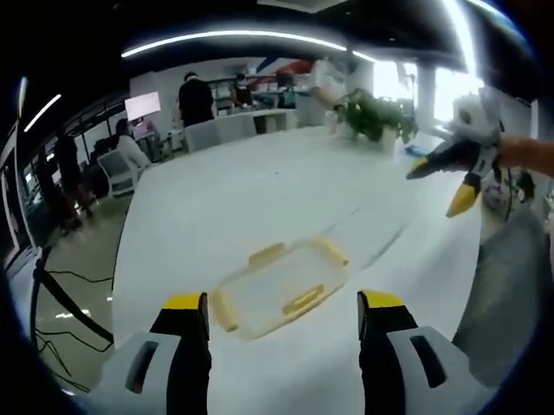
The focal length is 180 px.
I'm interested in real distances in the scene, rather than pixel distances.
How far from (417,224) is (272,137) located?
92.0 cm

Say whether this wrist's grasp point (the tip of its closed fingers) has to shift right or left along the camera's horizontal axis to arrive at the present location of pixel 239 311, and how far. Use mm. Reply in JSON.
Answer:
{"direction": "left", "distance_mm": 55}

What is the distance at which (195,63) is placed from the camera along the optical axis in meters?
3.130

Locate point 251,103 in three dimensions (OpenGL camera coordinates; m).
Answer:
(-0.725, 2.439, -3.755)

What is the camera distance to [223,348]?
166mm

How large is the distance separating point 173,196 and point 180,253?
0.272 metres

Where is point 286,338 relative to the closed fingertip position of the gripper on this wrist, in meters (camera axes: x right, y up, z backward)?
(0.008, -0.106, -0.055)

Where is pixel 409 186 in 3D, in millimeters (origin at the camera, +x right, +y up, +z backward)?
(389, 66, -462)

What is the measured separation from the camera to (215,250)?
12.17 inches

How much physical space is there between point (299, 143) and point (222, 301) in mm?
808

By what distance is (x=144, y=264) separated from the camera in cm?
27.3

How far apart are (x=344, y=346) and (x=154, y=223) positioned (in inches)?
18.69

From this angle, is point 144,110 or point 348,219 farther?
point 144,110

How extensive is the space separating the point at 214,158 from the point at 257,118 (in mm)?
2993

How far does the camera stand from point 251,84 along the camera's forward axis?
13.141 ft

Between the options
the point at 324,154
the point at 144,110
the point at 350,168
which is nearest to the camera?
the point at 350,168

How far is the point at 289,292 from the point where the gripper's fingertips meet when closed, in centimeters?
13.0

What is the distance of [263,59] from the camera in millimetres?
3773

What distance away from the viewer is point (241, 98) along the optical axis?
3.630m

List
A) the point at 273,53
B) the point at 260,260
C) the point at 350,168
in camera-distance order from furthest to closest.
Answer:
the point at 273,53, the point at 350,168, the point at 260,260

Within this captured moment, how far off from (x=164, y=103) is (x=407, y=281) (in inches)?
195.16

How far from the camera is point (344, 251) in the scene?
0.954 feet

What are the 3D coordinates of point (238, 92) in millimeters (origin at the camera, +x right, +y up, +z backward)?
(-1011, 2637, -3540)

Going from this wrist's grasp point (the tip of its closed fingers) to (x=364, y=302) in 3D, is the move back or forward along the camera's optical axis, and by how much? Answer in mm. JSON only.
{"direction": "back", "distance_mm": 30}

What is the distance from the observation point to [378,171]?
54.9 cm

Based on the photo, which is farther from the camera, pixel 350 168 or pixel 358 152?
pixel 358 152

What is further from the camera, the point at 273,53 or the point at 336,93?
the point at 273,53
